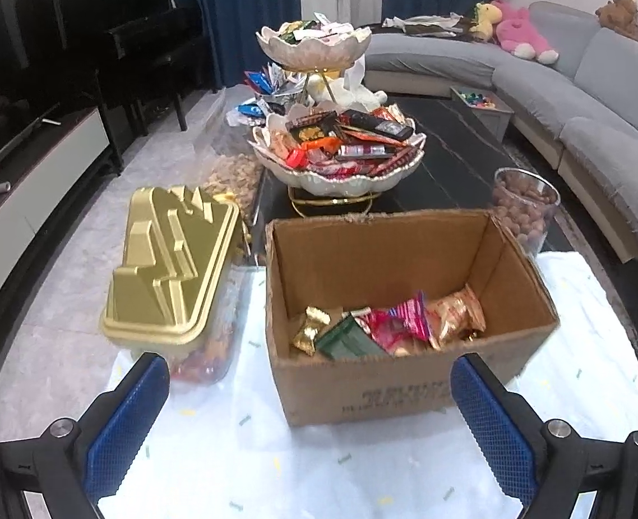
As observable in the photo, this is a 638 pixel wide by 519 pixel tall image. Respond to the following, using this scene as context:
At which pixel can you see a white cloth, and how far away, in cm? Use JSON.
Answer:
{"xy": [314, 505], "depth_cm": 26.8}

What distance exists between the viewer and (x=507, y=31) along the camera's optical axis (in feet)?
5.517

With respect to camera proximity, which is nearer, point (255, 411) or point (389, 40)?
point (255, 411)

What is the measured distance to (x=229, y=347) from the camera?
396mm

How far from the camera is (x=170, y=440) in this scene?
311mm

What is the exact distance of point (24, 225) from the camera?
889 millimetres

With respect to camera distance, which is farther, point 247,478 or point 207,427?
point 207,427

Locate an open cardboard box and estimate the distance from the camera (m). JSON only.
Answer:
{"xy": [404, 382], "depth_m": 0.254}

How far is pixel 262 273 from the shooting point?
1.565 feet

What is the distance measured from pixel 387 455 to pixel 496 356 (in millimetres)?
153

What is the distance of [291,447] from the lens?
0.312 m

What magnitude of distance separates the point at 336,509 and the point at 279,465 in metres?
0.073

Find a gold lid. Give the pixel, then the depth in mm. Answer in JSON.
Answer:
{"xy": [169, 270], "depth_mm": 308}

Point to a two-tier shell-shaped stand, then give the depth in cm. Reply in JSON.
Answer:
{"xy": [337, 146], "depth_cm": 49.7}

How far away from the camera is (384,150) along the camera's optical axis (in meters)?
0.492

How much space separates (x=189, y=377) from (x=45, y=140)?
1394mm

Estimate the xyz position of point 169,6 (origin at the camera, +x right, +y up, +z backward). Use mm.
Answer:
(-1145, 1965, -1956)

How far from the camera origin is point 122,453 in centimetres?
7.0

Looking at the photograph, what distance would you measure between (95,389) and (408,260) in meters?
0.887

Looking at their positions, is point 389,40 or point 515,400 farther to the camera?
point 389,40

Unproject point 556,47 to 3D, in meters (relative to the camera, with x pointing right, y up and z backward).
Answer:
(1.558, 1.370, -1.524)
